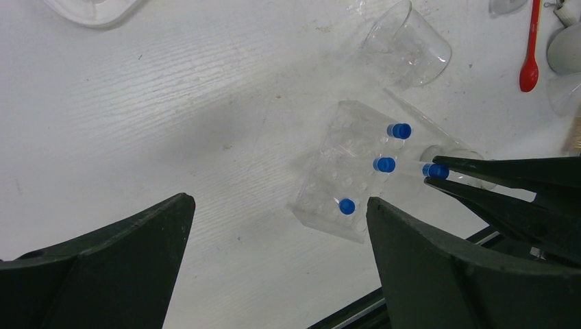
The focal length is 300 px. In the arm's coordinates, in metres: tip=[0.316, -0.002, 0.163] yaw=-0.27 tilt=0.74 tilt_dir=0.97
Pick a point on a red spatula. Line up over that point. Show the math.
Red spatula: at (529, 72)
Spot straight below the gripper: (240, 156)
Gap right in the image ≈ 0.363 m
Gap up in the image ≈ 0.093 m
Image right, in the arm's axes = (cos(yaw), sin(yaw)) = (cos(-0.27), sin(-0.27)) = (0.964, -0.267)
Image up, in the arm's axes = (-sin(yaw), cos(yaw)) = (0.267, 0.964)
Move = gap right · image right + gap up · image up = 0.363 · (0.964, -0.267) + 0.093 · (0.267, 0.964) = (0.375, -0.007) m
New position = tip + move = (0.316, -0.002) + (0.375, -0.007) = (0.691, -0.009) m
Distance to move = √(0.375² + (-0.007)²) = 0.375 m
Lined up before the move (within 0.02 m)? 0.375 ≥ 0.02, so no
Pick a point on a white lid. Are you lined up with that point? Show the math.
White lid: at (91, 13)
Spot straight below the gripper: (240, 156)
Gap right in the image ≈ -0.118 m
Gap up in the image ≈ 0.123 m
Image right, in the arm's axes = (cos(yaw), sin(yaw)) = (cos(-0.27), sin(-0.27)) = (0.964, -0.267)
Image up, in the arm's axes = (-sin(yaw), cos(yaw)) = (0.267, 0.964)
Move = gap right · image right + gap up · image up = -0.118 · (0.964, -0.267) + 0.123 · (0.267, 0.964) = (-0.081, 0.150) m
New position = tip + move = (0.316, -0.002) + (-0.081, 0.150) = (0.235, 0.148) m
Distance to move = √((-0.081)² + 0.150²) = 0.170 m
Lined up (within 0.02 m)? 0.170 ≥ 0.02, so no
